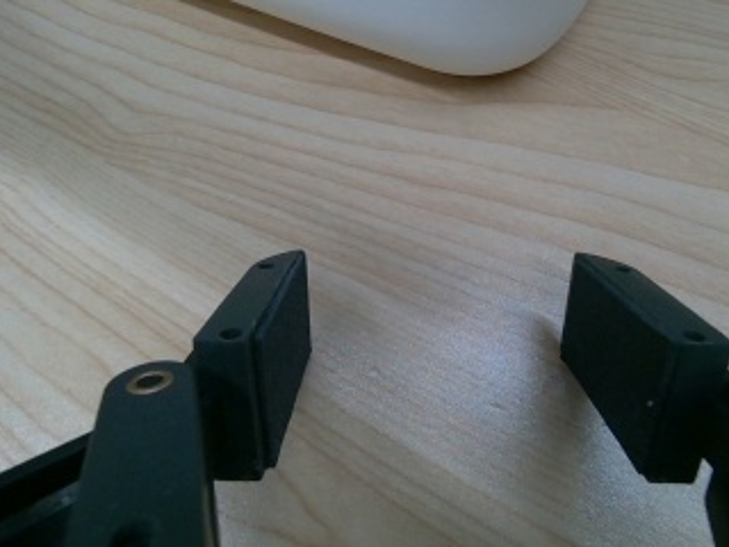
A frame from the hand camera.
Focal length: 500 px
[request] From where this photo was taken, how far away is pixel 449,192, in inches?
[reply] About 5.0 in.
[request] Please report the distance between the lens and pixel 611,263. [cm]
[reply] 8.6 cm.
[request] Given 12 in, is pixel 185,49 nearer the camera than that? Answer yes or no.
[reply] Yes.
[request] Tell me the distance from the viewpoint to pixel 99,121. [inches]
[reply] Looks like 5.7 in.
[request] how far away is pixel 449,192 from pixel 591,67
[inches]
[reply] I get 2.7 in.
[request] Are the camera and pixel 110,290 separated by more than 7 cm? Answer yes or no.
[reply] Yes.
